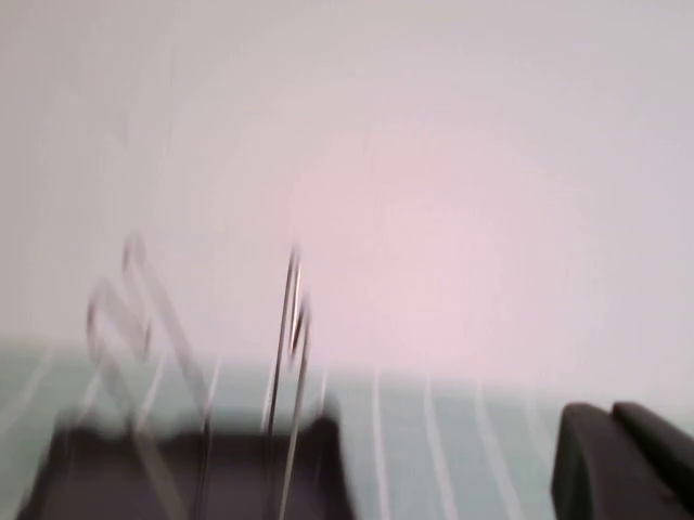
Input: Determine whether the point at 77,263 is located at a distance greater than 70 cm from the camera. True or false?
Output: false
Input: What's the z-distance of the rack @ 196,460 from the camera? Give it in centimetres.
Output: 45.6
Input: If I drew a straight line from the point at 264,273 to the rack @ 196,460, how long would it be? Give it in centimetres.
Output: 19.1
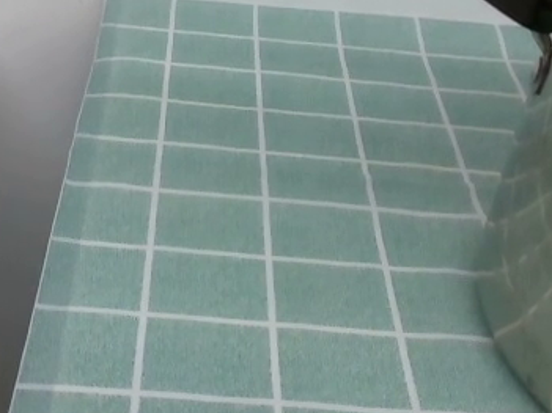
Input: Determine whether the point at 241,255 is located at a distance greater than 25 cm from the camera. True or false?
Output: true
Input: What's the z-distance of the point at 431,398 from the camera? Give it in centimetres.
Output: 33.0
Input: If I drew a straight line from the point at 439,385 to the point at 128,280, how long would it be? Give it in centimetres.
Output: 12.1
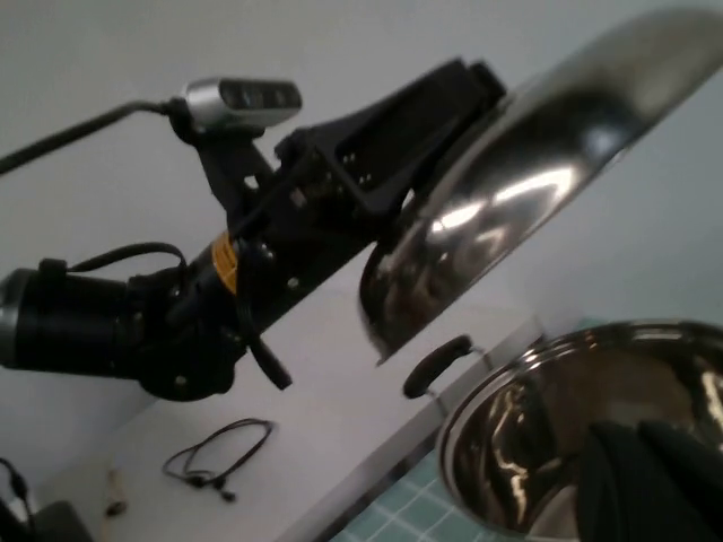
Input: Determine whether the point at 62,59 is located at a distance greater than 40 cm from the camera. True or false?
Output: true
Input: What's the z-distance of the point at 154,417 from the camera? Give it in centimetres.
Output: 110.5
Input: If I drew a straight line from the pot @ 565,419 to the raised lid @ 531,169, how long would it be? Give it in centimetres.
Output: 35.2
